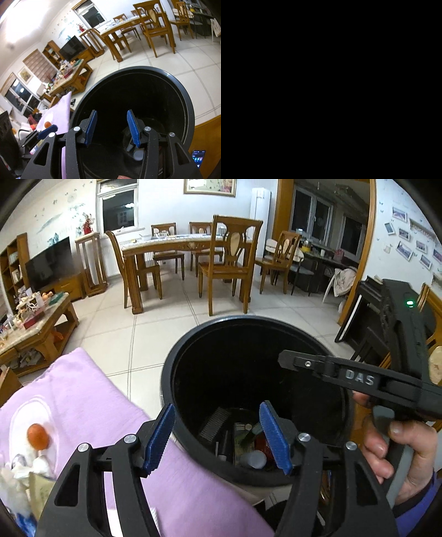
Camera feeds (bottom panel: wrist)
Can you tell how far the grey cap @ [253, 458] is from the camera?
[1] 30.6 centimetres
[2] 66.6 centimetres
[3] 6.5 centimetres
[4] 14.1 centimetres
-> [1]
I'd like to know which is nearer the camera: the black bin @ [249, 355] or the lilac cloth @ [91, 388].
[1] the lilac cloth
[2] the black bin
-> [1]
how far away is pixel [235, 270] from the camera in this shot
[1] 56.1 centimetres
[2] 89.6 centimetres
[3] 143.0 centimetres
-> [3]
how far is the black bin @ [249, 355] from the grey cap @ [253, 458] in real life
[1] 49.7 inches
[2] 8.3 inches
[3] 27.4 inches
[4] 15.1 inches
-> [2]
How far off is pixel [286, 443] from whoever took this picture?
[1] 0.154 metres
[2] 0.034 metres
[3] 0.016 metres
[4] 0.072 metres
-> [4]
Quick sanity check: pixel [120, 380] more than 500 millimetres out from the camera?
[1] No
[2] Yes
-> [2]
